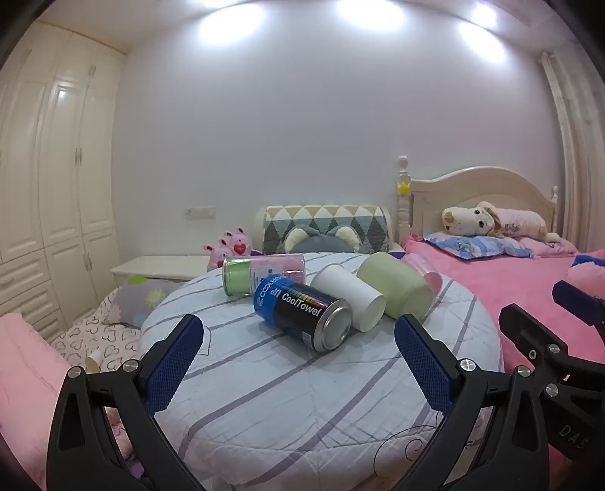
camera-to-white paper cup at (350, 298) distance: 26.4 cm
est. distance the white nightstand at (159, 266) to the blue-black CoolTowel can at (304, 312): 140.0 cm
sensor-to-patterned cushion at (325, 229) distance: 117.8 cm
